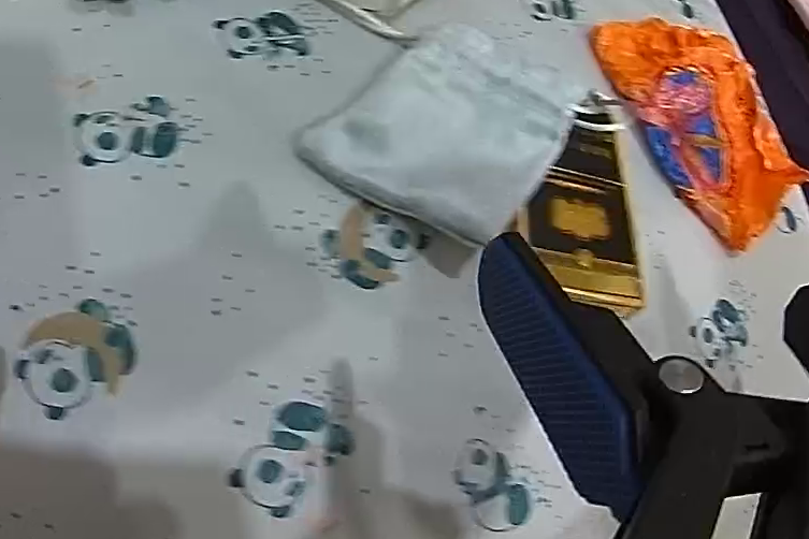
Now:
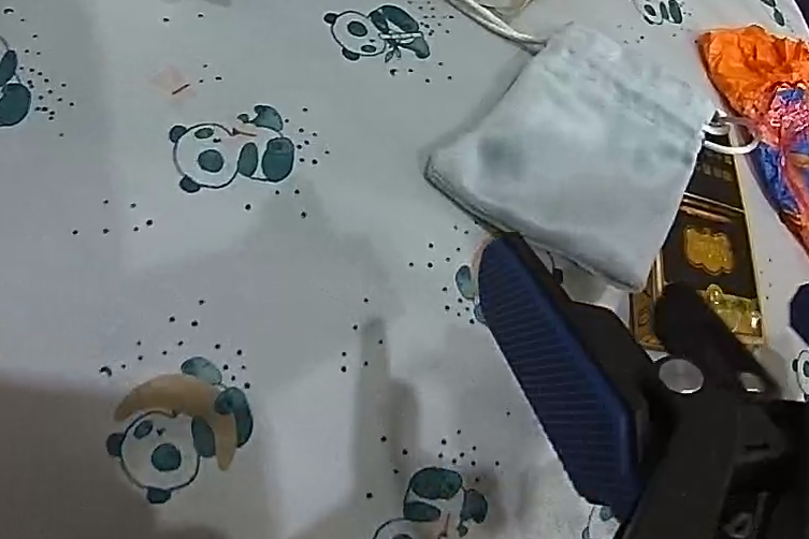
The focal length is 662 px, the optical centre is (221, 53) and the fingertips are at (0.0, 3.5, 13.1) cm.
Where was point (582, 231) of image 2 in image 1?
[438, 197]
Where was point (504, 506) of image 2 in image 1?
[370, 442]
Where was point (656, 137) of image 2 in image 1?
[523, 118]
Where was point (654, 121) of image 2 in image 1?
[522, 103]
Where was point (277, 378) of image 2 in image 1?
[159, 318]
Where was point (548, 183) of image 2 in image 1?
[411, 157]
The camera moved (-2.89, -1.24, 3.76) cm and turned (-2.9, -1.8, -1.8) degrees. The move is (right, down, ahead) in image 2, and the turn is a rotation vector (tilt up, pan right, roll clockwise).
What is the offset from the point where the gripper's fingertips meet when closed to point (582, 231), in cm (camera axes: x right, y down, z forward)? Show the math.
In image 1: (438, 197)
Lens distortion: too large to triangulate
Estimated depth ~ 16.3 cm
Right of the camera ~ 10.2 cm
Down from the camera ~ 5.0 cm
From the fingertips = (right, down, depth) - fingertips = (10.2, 5.0, 16.3) - (0.0, 3.5, 13.1) = (10.2, 1.5, 3.2) cm
If I closed now, would that point be between the fingertips? no
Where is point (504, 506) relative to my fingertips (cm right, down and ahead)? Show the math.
In image 1: (370, 442)
Lens distortion: too large to triangulate
Estimated depth ~ 13.1 cm
Right of the camera ~ 7.4 cm
Down from the camera ~ 11.8 cm
From the fingertips = (right, down, depth) - fingertips = (7.4, 11.8, 13.1) - (0.0, 3.5, 13.1) = (7.4, 8.3, 0.0) cm
If I closed now, would that point be between the fingertips? no
